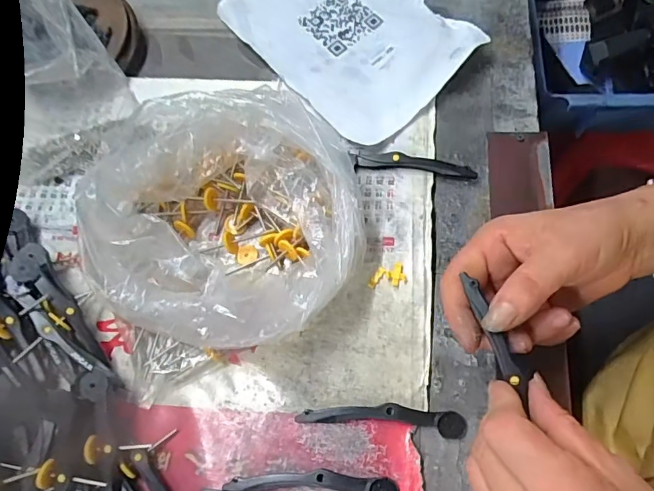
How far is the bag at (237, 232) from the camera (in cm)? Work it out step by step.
Edges: (76, 220), (364, 220)
Physical size ≈ 20.3 cm
Apparent size = 364 − 76 = 288 px
Focal length ≈ 470 px
Depth = focal length × physical size / apparent size = 470 × 20.3 / 288 = 33.1 cm
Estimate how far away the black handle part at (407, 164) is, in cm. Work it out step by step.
Edges: (352, 158), (475, 171)
Physical size ≈ 9.8 cm
Apparent size = √((475 − 352)² + (171 − 158)²) = 124 px
Depth = focal length × physical size / apparent size = 470 × 9.8 / 124 = 37.1 cm
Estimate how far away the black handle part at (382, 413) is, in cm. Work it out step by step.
Edges: (303, 411), (467, 430)
Physical size ≈ 11.2 cm
Apparent size = √((467 − 303)² + (430 − 411)²) = 165 px
Depth = focal length × physical size / apparent size = 470 × 11.2 / 165 = 31.9 cm
